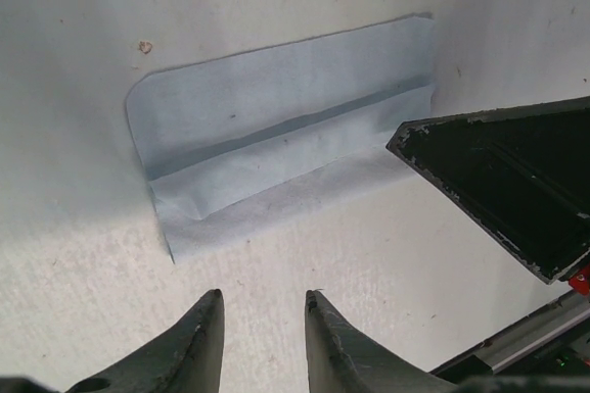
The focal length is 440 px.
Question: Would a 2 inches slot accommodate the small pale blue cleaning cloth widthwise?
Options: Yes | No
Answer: No

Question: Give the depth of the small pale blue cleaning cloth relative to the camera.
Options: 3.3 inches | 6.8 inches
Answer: 6.8 inches

